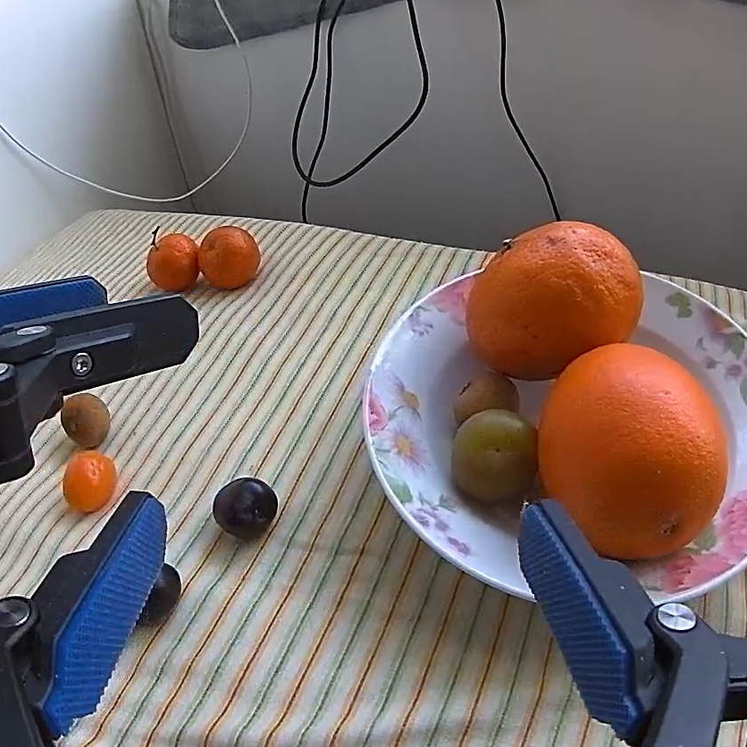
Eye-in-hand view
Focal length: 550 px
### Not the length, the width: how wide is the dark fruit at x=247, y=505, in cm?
2.3 cm

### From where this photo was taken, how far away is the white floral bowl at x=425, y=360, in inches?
9.1 in

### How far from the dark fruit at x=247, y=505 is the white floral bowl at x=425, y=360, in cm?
9.5 cm

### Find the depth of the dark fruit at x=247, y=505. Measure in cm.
19.7 cm

